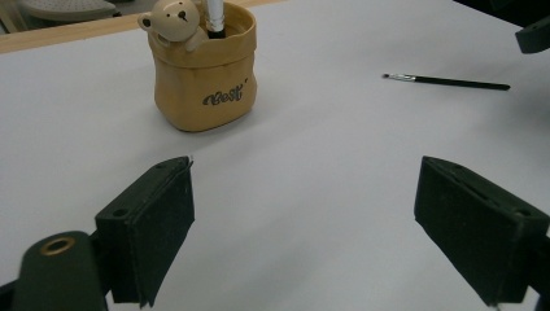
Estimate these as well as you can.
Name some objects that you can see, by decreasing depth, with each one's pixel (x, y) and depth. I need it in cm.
1. thin black paintbrush: [396, 77]; 31.8 cm
2. brown bear pen holder: [208, 84]; 20.3 cm

